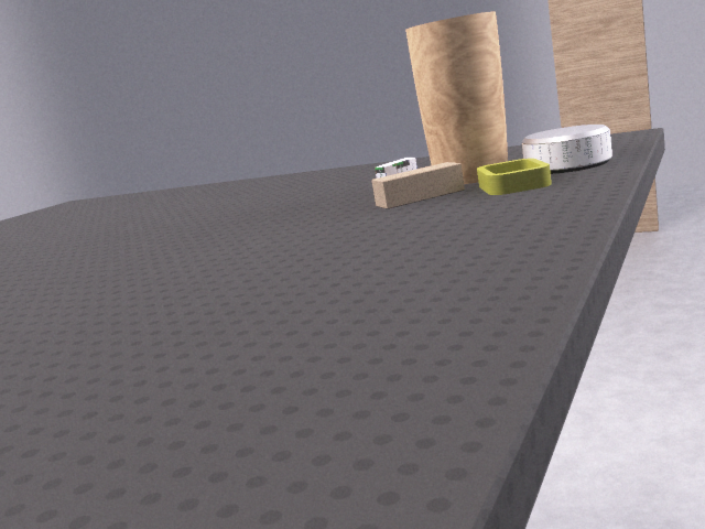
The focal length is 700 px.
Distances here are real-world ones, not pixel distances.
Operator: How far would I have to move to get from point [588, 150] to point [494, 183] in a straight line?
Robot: Approximately 11 centimeters
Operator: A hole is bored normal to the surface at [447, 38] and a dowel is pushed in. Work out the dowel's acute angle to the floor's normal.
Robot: Approximately 90°
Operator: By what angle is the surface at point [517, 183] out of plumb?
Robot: Approximately 0°
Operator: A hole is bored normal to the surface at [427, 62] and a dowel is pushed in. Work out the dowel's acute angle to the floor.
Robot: Approximately 1°
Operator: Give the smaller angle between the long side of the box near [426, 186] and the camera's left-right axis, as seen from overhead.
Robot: Approximately 21°
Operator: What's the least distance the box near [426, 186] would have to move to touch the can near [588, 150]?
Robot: Approximately 7 centimeters
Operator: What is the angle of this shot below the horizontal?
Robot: Approximately 14°
